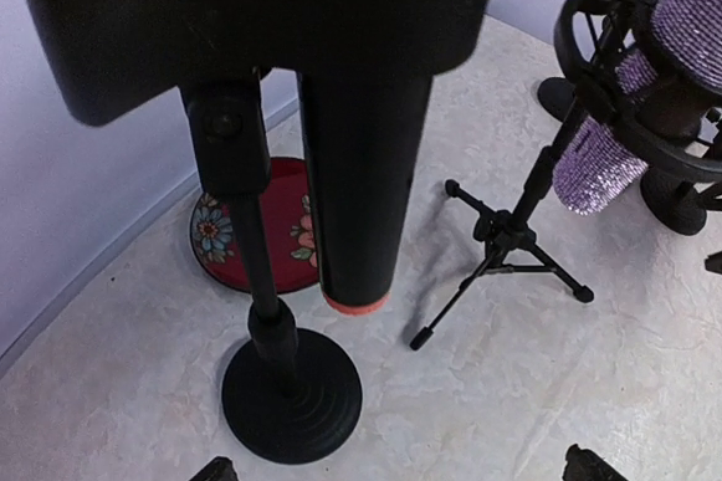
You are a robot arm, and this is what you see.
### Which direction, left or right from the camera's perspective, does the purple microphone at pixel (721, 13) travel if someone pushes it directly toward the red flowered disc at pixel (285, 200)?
left

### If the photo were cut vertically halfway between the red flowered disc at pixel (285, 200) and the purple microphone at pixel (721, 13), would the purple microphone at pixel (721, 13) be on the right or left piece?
right

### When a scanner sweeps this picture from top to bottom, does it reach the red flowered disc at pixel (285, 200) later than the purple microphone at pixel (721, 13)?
yes

